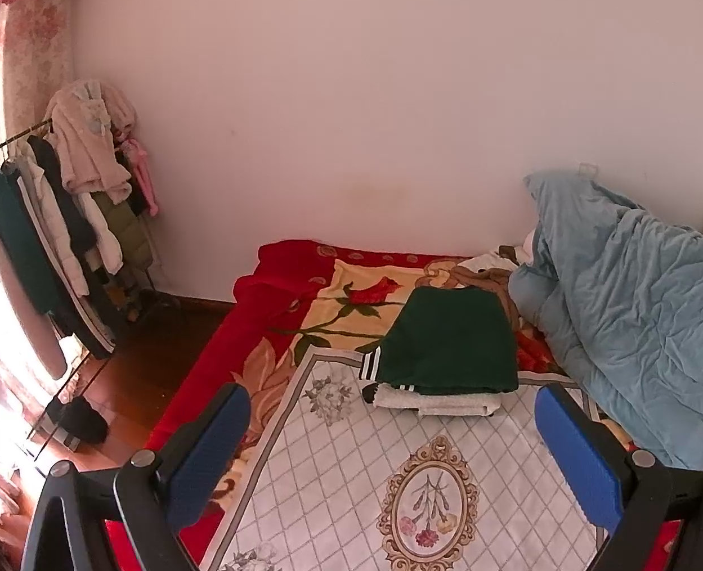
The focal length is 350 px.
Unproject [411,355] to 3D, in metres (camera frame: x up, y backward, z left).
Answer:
(-0.139, -0.667, -0.116)

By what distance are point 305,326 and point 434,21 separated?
95.3cm

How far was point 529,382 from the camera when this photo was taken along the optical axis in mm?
726

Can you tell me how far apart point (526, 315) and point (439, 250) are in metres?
0.439

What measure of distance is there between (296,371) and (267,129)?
810mm

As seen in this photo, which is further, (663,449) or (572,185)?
(572,185)

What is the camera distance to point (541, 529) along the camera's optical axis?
0.435m

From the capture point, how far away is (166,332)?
1.649 m

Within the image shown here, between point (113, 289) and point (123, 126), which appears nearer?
point (123, 126)

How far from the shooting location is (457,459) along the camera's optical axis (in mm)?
605

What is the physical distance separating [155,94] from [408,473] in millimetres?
1525

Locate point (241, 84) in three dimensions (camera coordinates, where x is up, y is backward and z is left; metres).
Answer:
(0.684, -1.003, 0.394)

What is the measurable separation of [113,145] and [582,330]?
1776 mm

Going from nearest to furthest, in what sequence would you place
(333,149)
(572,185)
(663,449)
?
(663,449) → (572,185) → (333,149)

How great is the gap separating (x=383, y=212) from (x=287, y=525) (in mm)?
993

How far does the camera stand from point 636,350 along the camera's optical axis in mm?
586

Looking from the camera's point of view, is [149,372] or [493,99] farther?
[149,372]

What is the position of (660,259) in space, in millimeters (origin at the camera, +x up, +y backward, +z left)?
(64, -604, -763)

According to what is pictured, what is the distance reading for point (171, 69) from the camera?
0.998 meters

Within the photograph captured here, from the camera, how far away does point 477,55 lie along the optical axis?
0.776m

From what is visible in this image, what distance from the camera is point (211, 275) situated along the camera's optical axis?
5.248 ft

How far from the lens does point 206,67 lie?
3.216 feet

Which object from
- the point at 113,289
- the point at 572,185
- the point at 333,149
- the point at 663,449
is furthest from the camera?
the point at 113,289
